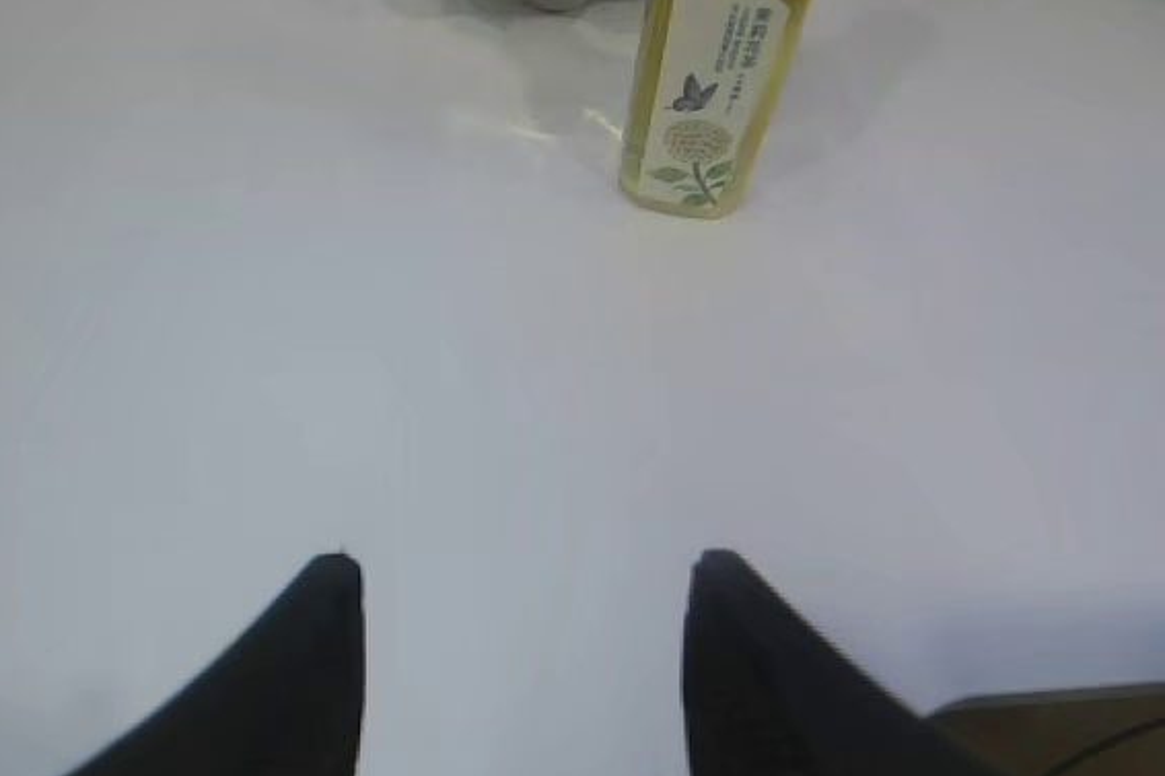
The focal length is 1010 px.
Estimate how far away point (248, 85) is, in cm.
50.2
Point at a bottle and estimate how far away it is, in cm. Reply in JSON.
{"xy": [717, 52], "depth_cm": 38.3}
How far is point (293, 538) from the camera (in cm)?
36.8
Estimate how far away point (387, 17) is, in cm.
53.8
